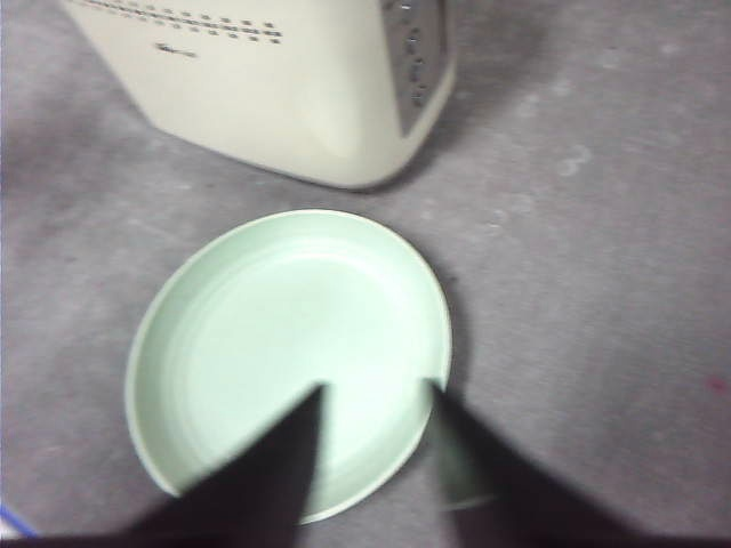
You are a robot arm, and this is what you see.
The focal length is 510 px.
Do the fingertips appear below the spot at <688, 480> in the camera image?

No

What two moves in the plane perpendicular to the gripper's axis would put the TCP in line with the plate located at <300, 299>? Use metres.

Left by 0.051 m and down by 0.073 m

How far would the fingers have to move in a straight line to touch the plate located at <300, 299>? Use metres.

Roughly 0.235 m

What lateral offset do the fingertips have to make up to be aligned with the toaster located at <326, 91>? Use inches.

Left by 1.1 in

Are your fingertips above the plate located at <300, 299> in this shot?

No

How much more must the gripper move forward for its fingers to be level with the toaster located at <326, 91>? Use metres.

Roughly 0.206 m

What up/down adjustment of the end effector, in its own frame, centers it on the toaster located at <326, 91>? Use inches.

Up by 2.4 in

